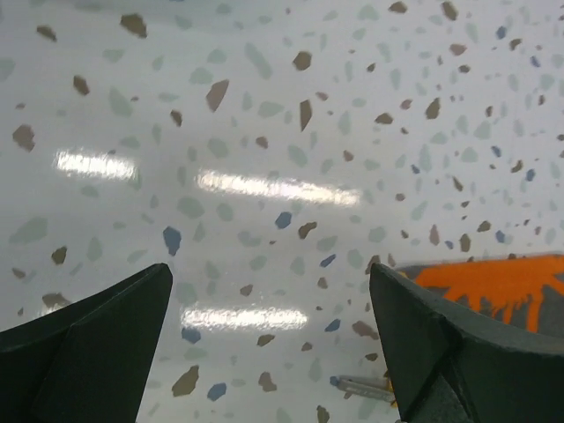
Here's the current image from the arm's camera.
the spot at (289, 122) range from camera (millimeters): 285
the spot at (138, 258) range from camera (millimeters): 249
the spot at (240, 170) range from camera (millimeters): 272
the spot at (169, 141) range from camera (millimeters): 255
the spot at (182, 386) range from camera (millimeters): 259
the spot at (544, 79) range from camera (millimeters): 385
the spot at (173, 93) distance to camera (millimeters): 255
